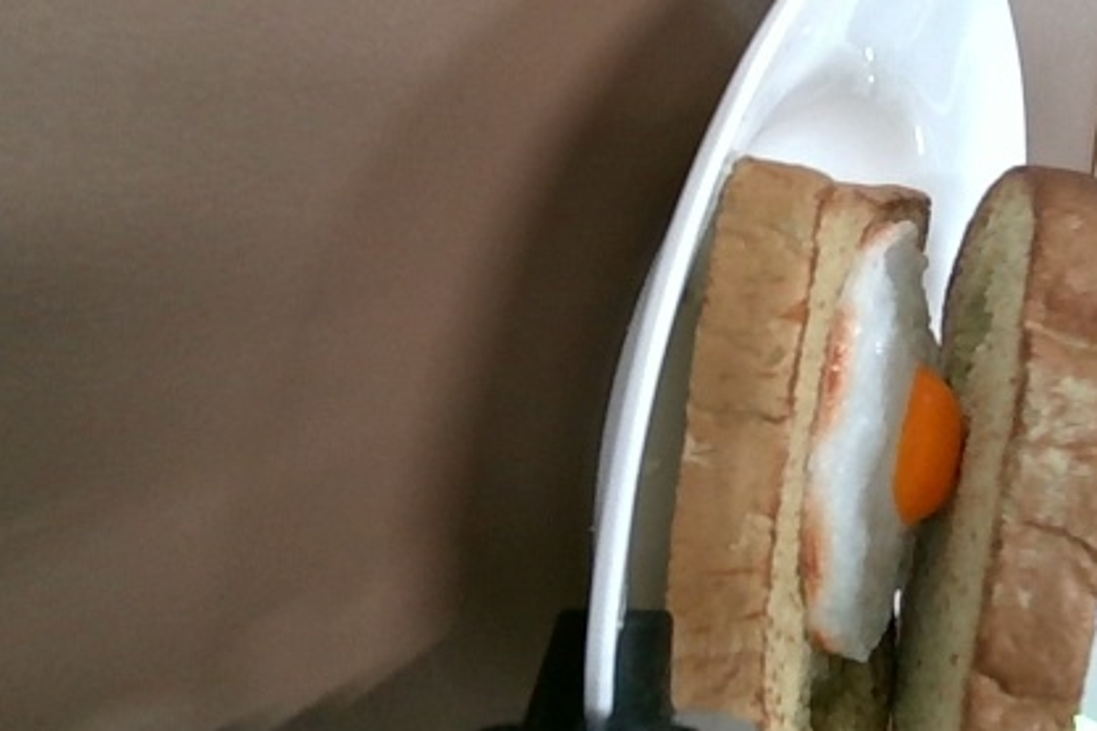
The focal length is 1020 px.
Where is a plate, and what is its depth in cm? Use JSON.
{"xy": [879, 74], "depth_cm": 22.3}
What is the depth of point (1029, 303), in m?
0.174
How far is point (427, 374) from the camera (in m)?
0.140
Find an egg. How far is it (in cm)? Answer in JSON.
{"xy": [856, 537], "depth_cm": 18.8}
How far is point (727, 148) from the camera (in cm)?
14.5
